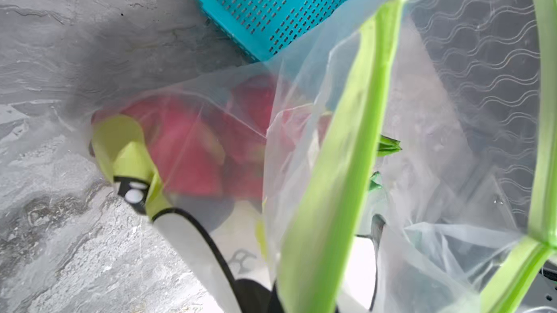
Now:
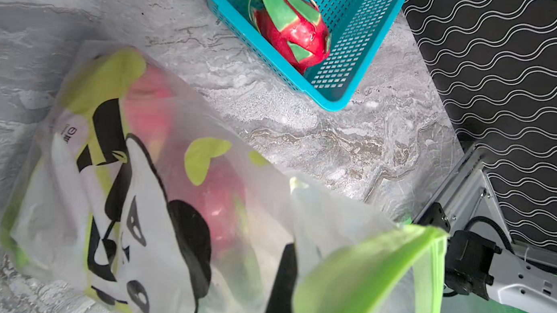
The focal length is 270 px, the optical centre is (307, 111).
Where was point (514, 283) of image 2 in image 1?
[542, 305]
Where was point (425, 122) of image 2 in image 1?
[434, 127]
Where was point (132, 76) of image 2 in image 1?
moved
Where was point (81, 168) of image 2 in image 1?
moved
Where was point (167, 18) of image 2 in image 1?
[150, 19]
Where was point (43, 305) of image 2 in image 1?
out of view
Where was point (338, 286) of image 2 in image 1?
moved
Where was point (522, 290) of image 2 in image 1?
out of view
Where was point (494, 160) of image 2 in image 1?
[507, 164]
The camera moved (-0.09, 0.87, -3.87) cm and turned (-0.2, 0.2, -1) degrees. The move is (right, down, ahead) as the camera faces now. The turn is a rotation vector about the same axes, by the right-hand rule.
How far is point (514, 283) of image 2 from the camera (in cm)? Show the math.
Match in image 1: (542, 305)
Lens distortion: small, but non-square pixels can throw off triangulation
Depth by eye ≈ 39.5 cm
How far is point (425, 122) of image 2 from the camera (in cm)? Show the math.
Match in image 1: (434, 127)
Lens distortion: small
Without the rotation = (434, 127) rotated by (0.2, -0.2, 1) degrees = (433, 128)
Parallax in x = 433 - 425 = 8 px, too small to triangulate
Depth by eye ≈ 62.8 cm
